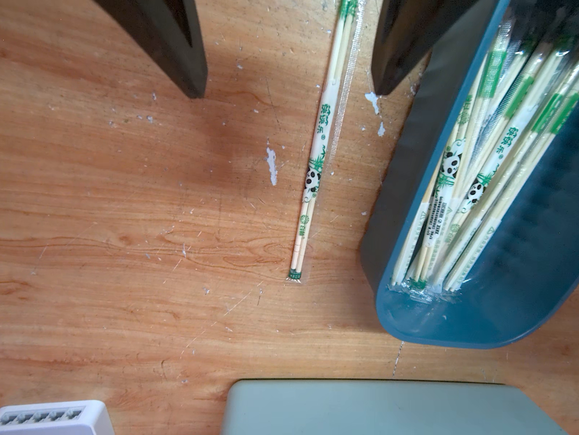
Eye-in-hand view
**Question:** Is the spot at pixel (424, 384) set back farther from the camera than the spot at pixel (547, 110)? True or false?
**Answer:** True

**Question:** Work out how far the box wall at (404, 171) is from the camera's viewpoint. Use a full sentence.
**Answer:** The depth at the box wall at (404, 171) is 6.8 in.

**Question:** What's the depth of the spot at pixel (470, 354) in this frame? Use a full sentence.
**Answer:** The depth at the spot at pixel (470, 354) is 12.5 in.

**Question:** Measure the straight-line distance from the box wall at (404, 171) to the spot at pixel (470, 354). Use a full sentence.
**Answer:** As the crow flies, the box wall at (404, 171) to the spot at pixel (470, 354) is 11.5 in.

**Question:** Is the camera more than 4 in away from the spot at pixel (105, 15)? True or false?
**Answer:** True

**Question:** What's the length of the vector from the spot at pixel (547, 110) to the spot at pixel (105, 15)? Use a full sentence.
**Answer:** The direct distance between the spot at pixel (547, 110) and the spot at pixel (105, 15) works out to 12.7 in.

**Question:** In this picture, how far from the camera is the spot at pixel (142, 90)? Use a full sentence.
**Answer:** From the lens, the spot at pixel (142, 90) is about 6.6 in away.

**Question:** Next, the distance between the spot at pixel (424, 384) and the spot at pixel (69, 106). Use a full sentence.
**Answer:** The Euclidean distance from the spot at pixel (424, 384) to the spot at pixel (69, 106) measures 17.6 in.

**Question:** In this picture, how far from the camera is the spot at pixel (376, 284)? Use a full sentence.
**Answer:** The spot at pixel (376, 284) is at a depth of 6.8 in.

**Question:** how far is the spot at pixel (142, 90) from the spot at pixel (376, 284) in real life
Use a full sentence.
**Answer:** The straight-line distance between the spot at pixel (376, 284) and the spot at pixel (142, 90) is 8.1 in.

